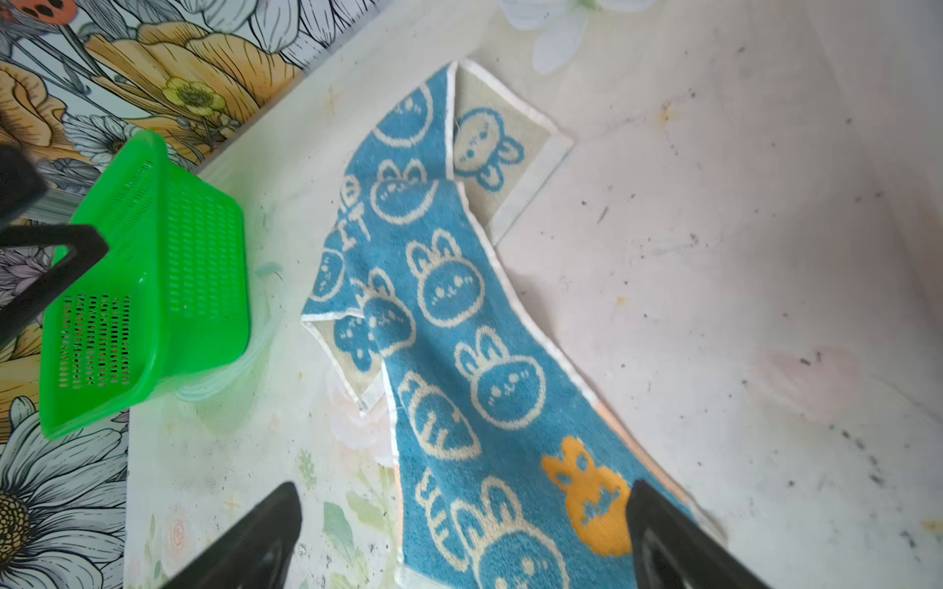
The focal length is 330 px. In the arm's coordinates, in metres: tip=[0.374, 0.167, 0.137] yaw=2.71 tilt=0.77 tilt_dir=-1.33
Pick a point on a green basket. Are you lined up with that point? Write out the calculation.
Green basket: pixel (194, 244)
Spot straight below the gripper: (564, 419)
Offset right in the picture ~ -0.354 m
Offset up in the picture ~ 0.141 m
Picture right, in the arm's axes = (cos(yaw), sin(yaw)) = (cos(2.71), sin(2.71)) = (-0.908, 0.418)
Picture up, in the arm's axes = (-sin(yaw), cos(yaw)) = (-0.418, -0.908)
Move = offset right * picture right + offset up * picture up = -0.354 * (-0.908, 0.418) + 0.141 * (-0.418, -0.908) = (0.262, -0.276) m
Target = tip + move = (0.374, 0.167) + (0.262, -0.276) = (0.636, -0.109) m
Length of the move = sqrt(0.262**2 + (-0.276)**2) = 0.381 m
Lined up (within 0.02 m)? 0.381 >= 0.02, so no
